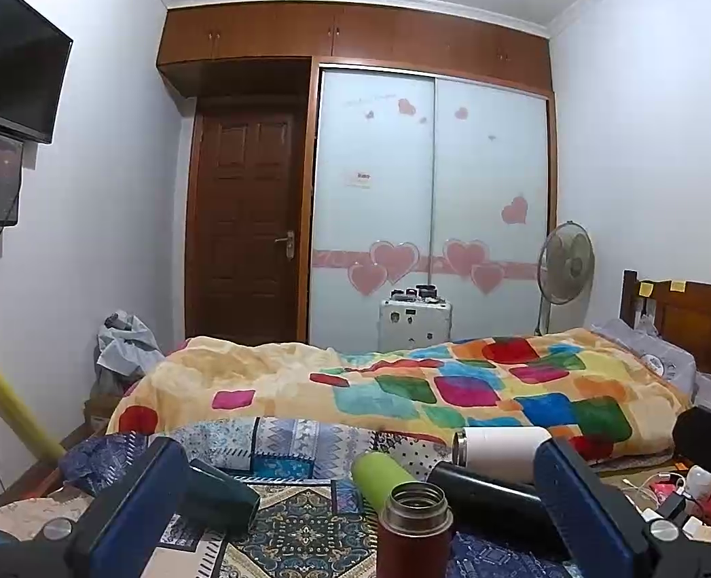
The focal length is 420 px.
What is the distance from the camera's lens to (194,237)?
9.558 ft

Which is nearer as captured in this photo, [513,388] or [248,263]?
[513,388]

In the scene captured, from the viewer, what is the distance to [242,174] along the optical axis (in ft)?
9.512

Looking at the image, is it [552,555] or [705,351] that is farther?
[705,351]

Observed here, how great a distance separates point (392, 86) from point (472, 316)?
1487 mm

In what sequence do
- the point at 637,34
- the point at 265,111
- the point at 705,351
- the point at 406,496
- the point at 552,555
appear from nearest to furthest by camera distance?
the point at 406,496
the point at 552,555
the point at 705,351
the point at 637,34
the point at 265,111

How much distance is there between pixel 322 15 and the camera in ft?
7.280

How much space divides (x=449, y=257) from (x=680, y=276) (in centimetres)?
134.2

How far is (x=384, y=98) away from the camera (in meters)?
2.339

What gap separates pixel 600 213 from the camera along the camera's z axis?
1945 millimetres

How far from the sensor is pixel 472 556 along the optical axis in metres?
0.367

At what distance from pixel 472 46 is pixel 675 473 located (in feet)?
8.404

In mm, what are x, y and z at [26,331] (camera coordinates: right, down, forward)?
(-1215, 129, 1181)

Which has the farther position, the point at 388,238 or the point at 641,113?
the point at 388,238

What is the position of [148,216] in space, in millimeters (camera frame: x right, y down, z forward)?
(-1306, -478, 2390)

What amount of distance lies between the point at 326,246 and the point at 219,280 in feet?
3.317

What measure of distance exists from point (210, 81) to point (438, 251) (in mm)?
1947

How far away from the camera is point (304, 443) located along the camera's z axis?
720 mm

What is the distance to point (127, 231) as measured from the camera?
6.868 feet

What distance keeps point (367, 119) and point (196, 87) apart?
1329 mm

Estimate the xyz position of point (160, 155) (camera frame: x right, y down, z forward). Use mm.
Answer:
(-1304, -918, 2497)

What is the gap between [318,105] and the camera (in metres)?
2.310

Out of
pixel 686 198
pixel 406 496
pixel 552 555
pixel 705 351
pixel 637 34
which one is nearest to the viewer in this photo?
pixel 406 496
